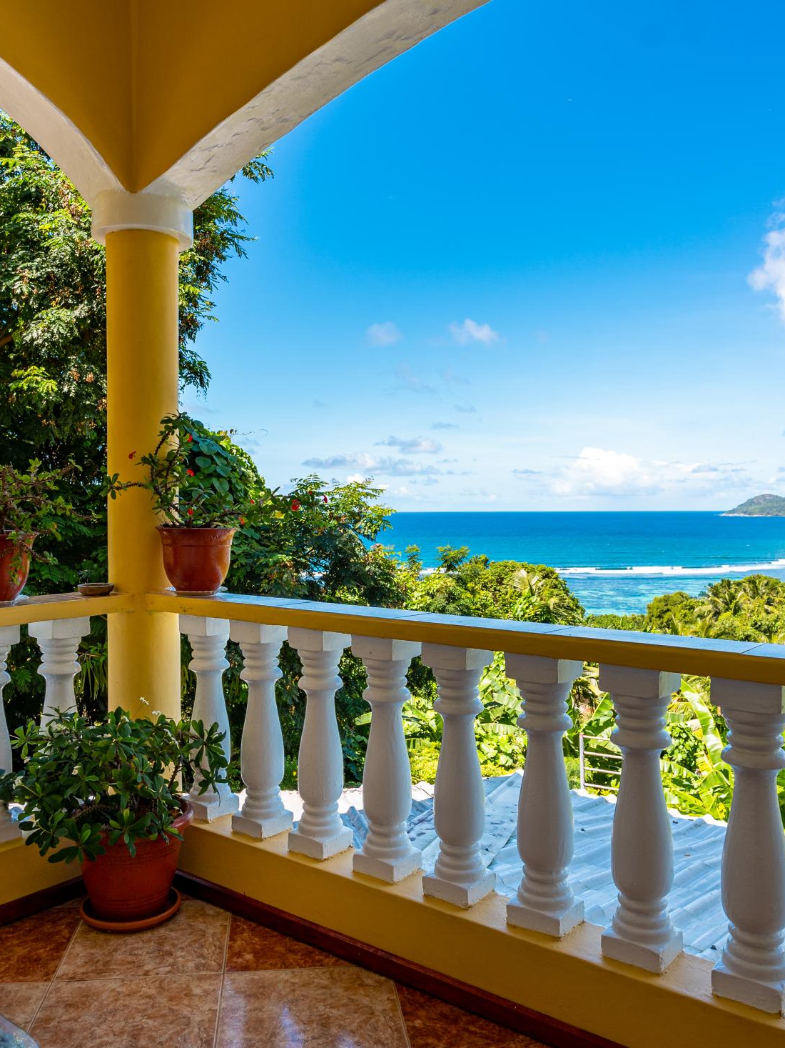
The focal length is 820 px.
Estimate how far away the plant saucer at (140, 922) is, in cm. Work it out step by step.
Edges: (80, 916), (181, 903)
Actual size ≈ 25.1 cm
Apparent size = √((181 - 80)² + (916 - 903)²) = 102 px
Distance = focal length · actual size / apparent size = 820 · 25.1 / 102 = 201.8 cm
